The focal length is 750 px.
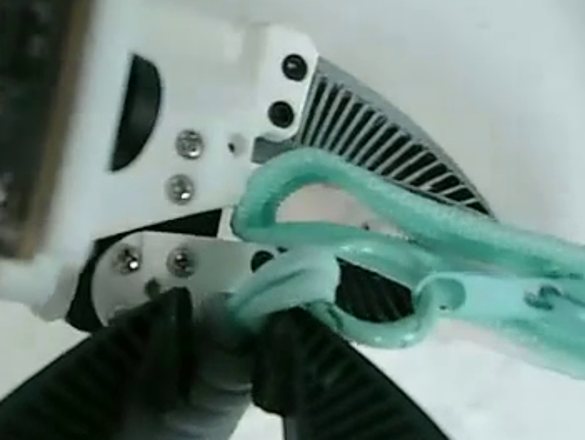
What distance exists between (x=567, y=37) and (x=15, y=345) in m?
0.316

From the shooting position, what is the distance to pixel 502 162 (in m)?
0.383

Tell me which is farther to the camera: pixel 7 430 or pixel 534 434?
pixel 534 434

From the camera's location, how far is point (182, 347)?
0.420 ft

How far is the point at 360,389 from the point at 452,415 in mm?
258

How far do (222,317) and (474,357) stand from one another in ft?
0.822

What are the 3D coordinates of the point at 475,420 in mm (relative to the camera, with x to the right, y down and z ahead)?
(83, 91, 354)

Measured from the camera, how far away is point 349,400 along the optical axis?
0.107 meters

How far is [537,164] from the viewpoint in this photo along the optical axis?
389mm

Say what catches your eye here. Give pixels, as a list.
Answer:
- pouch (557,292)

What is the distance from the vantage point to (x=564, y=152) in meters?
0.395

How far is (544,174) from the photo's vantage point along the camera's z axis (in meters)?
0.389

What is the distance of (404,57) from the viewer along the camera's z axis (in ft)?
1.237

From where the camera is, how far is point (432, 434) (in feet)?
0.331

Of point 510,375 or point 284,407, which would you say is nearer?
point 284,407

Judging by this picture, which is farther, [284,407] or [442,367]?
[442,367]

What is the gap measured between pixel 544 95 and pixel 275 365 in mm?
320

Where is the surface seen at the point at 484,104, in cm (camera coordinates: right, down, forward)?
(9.6, -5.9, 38.6)
